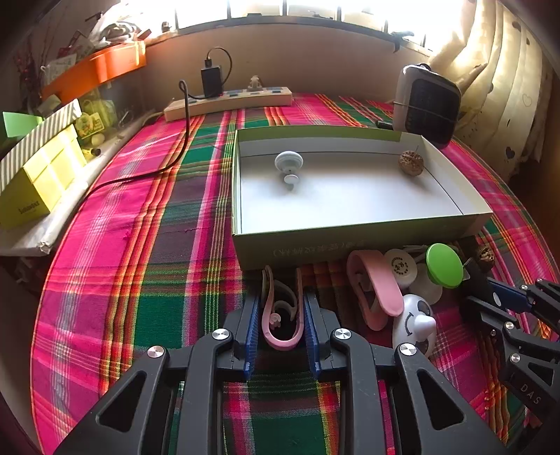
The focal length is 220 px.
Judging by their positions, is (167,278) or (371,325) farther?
(167,278)

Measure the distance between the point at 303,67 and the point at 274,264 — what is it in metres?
0.535

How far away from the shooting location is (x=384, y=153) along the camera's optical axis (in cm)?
23.8

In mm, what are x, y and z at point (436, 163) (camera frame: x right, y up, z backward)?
(194, 92, -204)

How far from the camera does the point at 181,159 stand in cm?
23.1

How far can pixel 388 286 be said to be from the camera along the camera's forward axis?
0.107m

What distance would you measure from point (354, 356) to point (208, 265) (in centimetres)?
11.1

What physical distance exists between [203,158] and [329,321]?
223 millimetres

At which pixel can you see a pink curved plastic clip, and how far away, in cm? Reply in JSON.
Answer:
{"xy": [280, 315], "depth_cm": 11.5}

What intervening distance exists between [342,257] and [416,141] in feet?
0.710

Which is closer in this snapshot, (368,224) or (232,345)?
(232,345)

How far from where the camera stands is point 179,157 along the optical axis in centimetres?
22.5

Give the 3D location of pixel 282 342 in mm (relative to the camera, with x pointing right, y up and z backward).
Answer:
(2, -54, -102)

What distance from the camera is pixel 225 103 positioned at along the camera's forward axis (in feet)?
1.111

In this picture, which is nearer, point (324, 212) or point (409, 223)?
point (409, 223)

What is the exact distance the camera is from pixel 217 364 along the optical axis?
0.064m

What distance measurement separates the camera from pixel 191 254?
0.148 m

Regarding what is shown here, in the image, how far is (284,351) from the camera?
0.108 m
